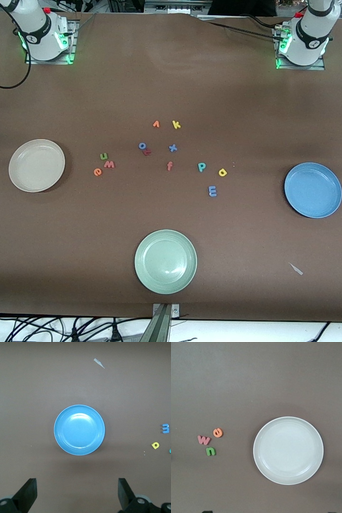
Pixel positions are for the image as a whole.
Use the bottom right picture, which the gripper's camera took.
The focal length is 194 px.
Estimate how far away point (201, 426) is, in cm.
56.4
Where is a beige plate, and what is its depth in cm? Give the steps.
Location: (288, 451)
Opposite edges: (253, 450), (323, 450)
Size in pixels = 323 - 253 = 70 px
Physical size ≈ 19.9 cm
Depth = focal length × physical size / size in pixels = 194 × 19.9 / 70 = 55.2 cm
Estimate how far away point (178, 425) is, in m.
0.566
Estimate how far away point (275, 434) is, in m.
0.553
